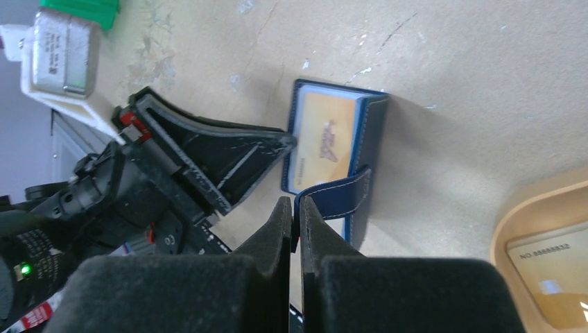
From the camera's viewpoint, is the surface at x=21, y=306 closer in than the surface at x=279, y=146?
Yes

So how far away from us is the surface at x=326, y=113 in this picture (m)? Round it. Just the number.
0.24

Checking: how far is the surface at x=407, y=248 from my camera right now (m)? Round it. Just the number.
0.24

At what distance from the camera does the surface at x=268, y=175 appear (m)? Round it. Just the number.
0.30

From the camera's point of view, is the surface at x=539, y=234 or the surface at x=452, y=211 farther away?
surface at x=452, y=211

